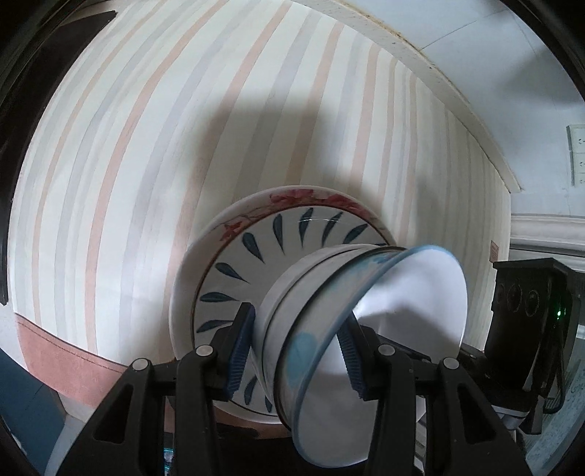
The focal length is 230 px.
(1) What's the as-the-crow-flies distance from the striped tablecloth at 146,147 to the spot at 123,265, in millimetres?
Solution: 100 mm
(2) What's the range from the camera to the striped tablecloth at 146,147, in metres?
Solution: 0.143 m
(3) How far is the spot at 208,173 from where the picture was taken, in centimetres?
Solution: 16.5 cm
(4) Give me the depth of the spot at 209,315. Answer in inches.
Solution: 5.6 in
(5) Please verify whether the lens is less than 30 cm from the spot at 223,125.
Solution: yes
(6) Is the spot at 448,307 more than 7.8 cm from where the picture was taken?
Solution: yes
